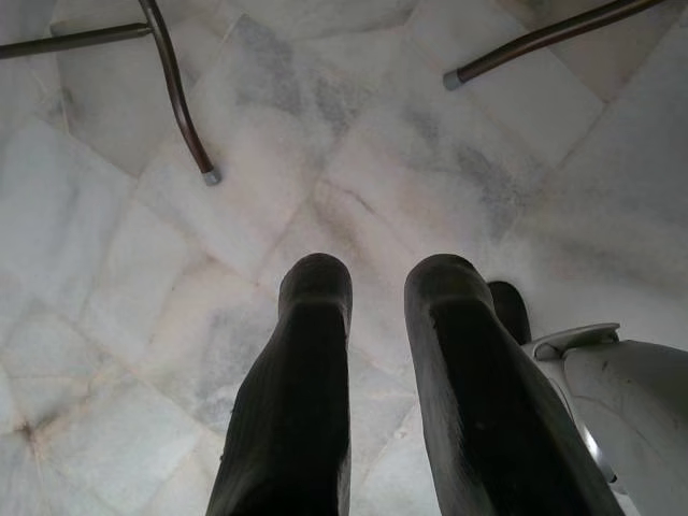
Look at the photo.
Give me the range from the camera to the pale marble floor located at column 355, row 149.
Answer: Around 62.5 centimeters.
Can you measure pixel column 396, row 52 to pixel column 500, row 139?
Answer: Around 19.1 centimeters.
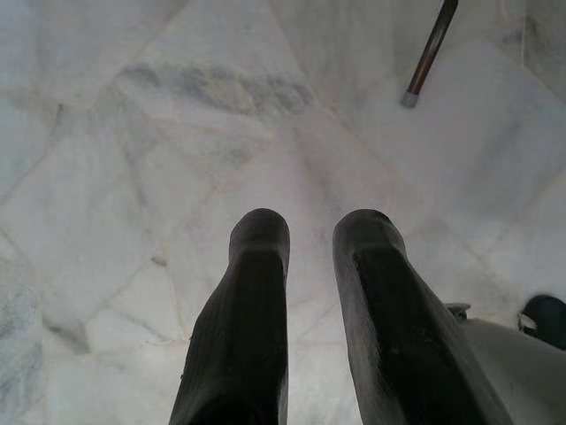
Give me the range from the camera to pixel column 196, row 50.
Answer: Around 63.9 centimeters.
Can you measure pixel column 224, row 127 to the floor located at column 133, row 177?
Answer: Around 18.7 centimeters.
